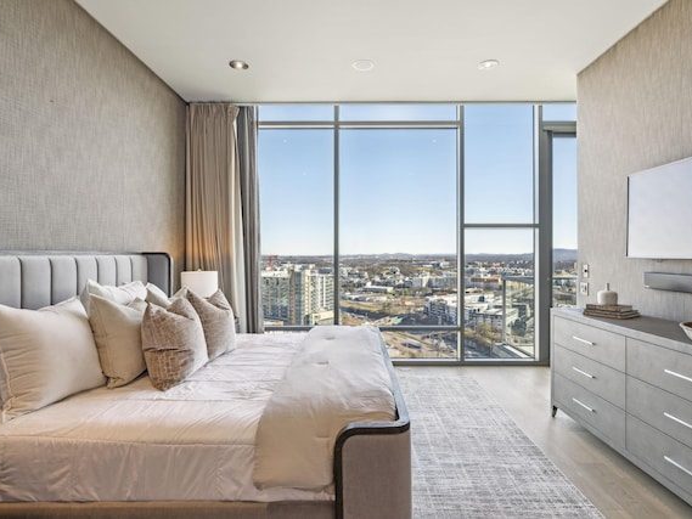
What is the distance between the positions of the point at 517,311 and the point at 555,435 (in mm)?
1876

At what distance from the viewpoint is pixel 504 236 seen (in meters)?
4.28

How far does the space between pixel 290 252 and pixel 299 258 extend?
0.12 meters

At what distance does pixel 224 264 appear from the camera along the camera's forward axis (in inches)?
157

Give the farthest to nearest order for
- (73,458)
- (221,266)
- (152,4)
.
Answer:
(221,266), (152,4), (73,458)

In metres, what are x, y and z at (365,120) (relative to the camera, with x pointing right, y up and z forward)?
(0.21, 1.49, 4.28)

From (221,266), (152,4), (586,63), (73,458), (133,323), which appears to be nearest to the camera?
(73,458)

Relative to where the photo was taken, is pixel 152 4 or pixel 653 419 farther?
pixel 152 4

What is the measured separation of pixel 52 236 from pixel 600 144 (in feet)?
12.3

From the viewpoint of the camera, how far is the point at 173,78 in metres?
3.45

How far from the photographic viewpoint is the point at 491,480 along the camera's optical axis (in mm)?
2099

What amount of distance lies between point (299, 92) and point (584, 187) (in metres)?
2.61

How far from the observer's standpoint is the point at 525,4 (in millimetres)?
2399

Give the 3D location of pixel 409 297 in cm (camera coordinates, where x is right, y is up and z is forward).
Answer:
(70, -42, 439)

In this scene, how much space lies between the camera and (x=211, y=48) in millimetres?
2935

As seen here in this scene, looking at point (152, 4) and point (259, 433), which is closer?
point (259, 433)

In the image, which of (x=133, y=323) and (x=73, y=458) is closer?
(x=73, y=458)

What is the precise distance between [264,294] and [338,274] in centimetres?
83

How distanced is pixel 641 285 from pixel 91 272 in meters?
3.51

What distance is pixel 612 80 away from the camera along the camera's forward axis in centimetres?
288

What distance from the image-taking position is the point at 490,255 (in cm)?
430

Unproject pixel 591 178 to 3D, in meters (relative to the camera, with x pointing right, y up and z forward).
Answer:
(1.94, 0.64, 3.12)

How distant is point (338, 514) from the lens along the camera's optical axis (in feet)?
4.51
